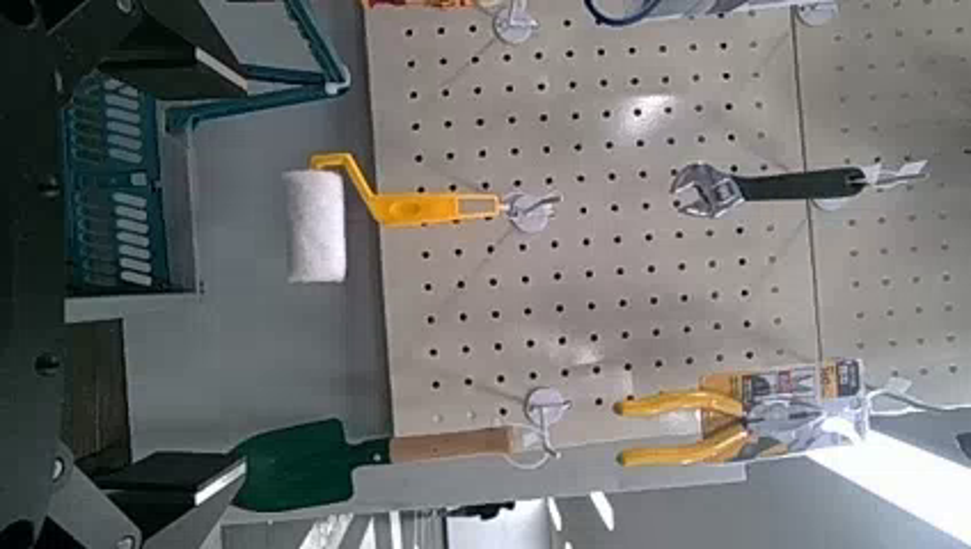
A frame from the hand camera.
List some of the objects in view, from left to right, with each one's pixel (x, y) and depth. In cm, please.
1. teal plastic basket: [115, 225]; 33.3 cm
2. white pegboard hook: [530, 213]; 44.2 cm
3. white pegboard hook: [546, 406]; 43.9 cm
4. beige pegboard: [624, 293]; 44.7 cm
5. yellow handled pliers: [768, 419]; 36.9 cm
6. white pegboard hook: [875, 177]; 37.9 cm
7. beige pegboard: [887, 81]; 46.3 cm

